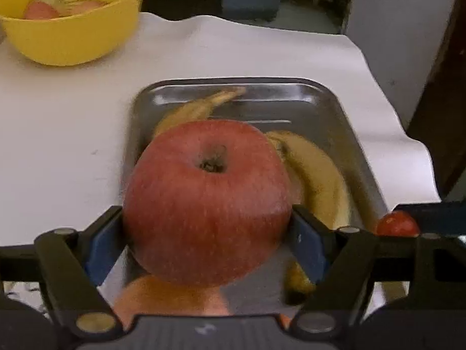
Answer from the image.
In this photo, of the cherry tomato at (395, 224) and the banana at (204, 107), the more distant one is the banana.
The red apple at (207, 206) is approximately 60 mm in width.
